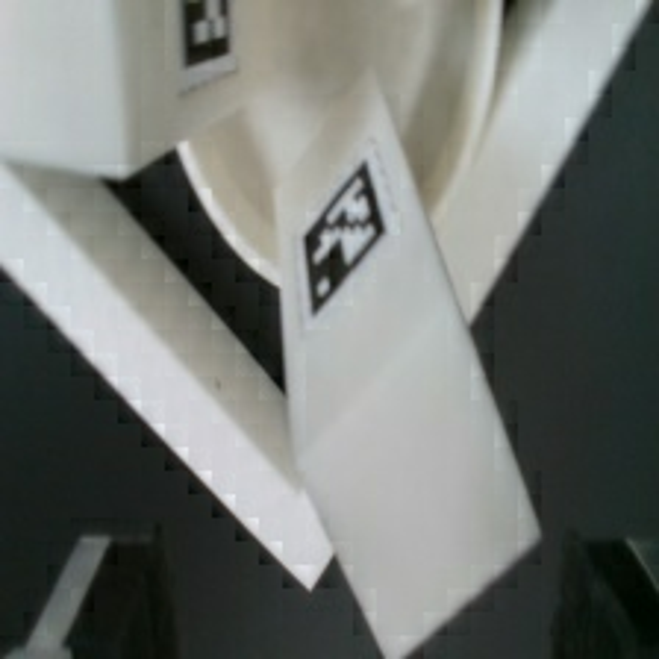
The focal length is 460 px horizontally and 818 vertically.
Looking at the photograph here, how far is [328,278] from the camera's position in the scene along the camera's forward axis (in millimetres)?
105

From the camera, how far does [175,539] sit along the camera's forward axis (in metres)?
0.222

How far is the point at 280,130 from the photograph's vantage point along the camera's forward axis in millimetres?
164

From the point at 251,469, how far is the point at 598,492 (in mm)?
151

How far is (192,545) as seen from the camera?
22.2 cm

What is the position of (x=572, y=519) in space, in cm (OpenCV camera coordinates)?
(10.7, 4.9, 21.0)

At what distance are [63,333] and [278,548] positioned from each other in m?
0.105

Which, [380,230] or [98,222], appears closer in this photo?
[380,230]

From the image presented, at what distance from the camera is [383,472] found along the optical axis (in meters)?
0.088

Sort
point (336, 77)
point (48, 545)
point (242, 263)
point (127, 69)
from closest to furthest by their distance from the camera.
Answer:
point (127, 69) → point (336, 77) → point (242, 263) → point (48, 545)

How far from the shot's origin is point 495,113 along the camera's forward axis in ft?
0.463

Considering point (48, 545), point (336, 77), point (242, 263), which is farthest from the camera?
point (48, 545)

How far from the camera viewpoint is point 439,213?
0.146 meters

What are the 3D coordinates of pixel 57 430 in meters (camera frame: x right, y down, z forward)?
(-0.124, 0.027, 0.209)

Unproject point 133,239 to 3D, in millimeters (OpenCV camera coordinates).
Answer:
(-75, -18, 176)

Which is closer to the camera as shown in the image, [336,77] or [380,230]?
[380,230]

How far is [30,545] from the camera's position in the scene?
22.6cm

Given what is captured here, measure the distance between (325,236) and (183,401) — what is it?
8.1 centimetres

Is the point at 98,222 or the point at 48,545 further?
the point at 48,545

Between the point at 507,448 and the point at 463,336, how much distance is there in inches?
0.65

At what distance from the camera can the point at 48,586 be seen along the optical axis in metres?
0.234

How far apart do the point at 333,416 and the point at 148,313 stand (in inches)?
4.01

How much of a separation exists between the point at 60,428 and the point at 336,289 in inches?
6.55
